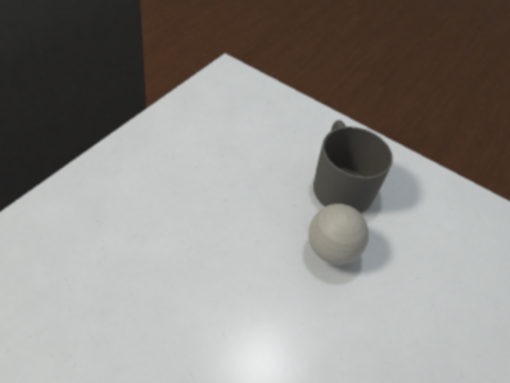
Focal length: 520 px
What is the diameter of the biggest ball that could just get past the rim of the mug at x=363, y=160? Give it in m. 0.080
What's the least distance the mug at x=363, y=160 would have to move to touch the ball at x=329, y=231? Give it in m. 0.022
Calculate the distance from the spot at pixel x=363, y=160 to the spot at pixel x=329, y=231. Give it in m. 0.157
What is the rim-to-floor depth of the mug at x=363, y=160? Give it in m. 0.069
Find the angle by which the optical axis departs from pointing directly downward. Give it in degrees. 41
